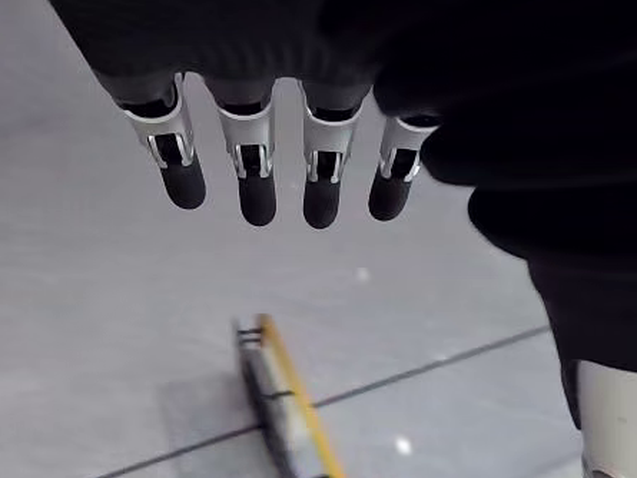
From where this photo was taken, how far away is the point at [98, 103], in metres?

~1.298 metres.

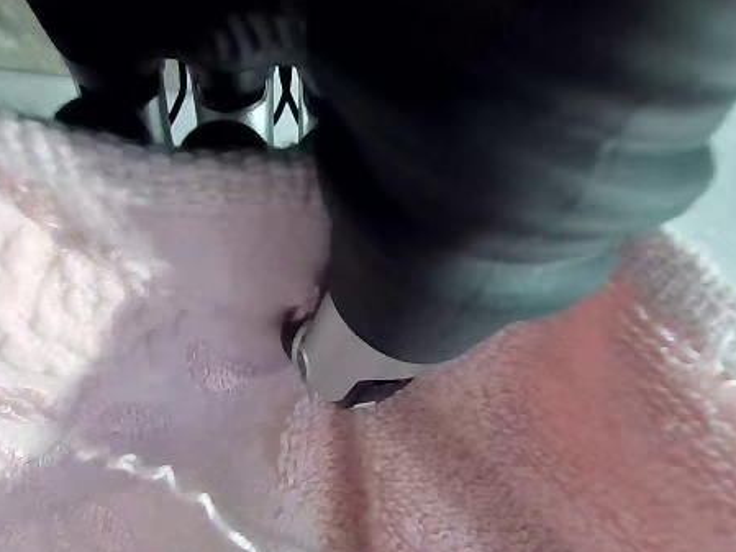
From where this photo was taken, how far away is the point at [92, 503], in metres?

~0.128 metres.

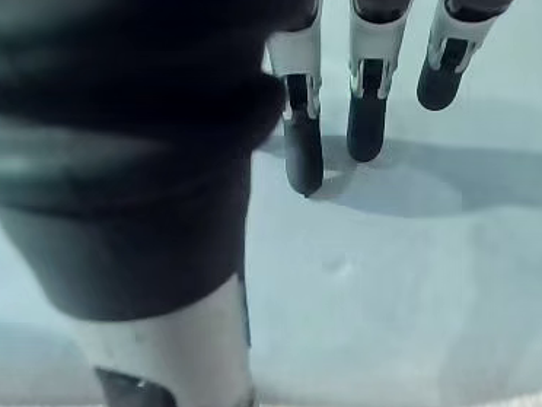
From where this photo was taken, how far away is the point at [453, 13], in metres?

~0.119 metres.

